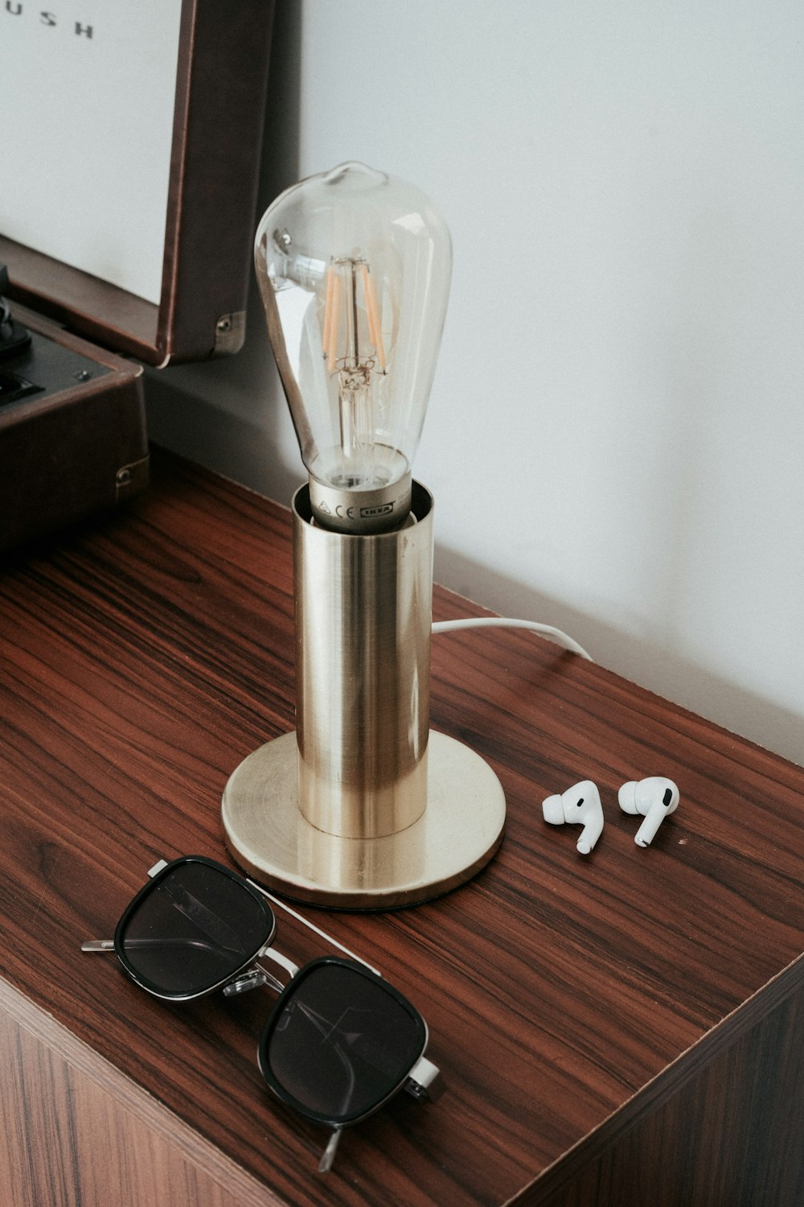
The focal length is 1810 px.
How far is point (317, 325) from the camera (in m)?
0.642
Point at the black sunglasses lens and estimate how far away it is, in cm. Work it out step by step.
Location: (340, 1043)
Edges: (272, 1085), (406, 1002)
Span in the image = √((406 - 272)² + (1085 - 1002)²) = 158 px
Real span ≈ 5.3 cm
Distance from the camera = focal length × real span / span in the image = 1810 × 5.3 / 158 = 60.7 cm
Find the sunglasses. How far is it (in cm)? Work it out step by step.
Location: (311, 1013)
Edges: (140, 890), (434, 1097)
Span in the image = √((434 - 140)² + (1097 - 890)²) = 360 px
Real span ≈ 12.3 cm
Distance from the camera = focal length × real span / span in the image = 1810 × 12.3 / 360 = 61.8 cm
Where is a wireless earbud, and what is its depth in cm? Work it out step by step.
Location: (577, 813)
Edges: (563, 792), (596, 839)
Span in the image = √((596 - 563)² + (839 - 792)²) = 57 px
Real span ≈ 2.3 cm
Distance from the camera = focal length × real span / span in the image = 1810 × 2.3 / 57 = 73.0 cm
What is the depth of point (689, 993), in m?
0.638
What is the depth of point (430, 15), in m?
0.773
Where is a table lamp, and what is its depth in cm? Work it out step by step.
Location: (361, 562)
Edges: (354, 163), (367, 905)
Span in the image = √((367 - 354)² + (905 - 163)²) = 742 px
Real span ≈ 26.7 cm
Distance from the camera = focal length × real span / span in the image = 1810 × 26.7 / 742 = 65.1 cm
